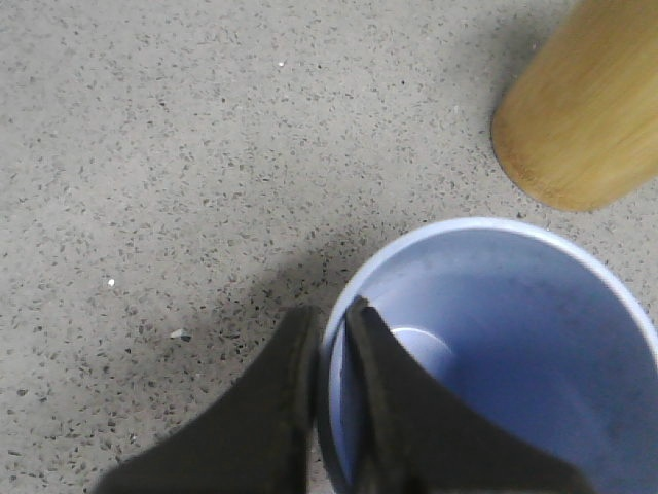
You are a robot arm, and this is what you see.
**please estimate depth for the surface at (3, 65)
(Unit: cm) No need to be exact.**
About 25 cm from the camera.

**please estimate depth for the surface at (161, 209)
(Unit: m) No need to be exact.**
Looks like 0.24 m.

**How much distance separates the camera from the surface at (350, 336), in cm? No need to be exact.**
Somewhere near 11 cm.

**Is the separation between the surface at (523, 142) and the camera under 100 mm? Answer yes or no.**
No

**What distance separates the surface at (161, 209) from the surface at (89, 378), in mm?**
Straight line: 78 mm.

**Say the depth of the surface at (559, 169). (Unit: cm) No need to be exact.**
Looks like 23 cm.

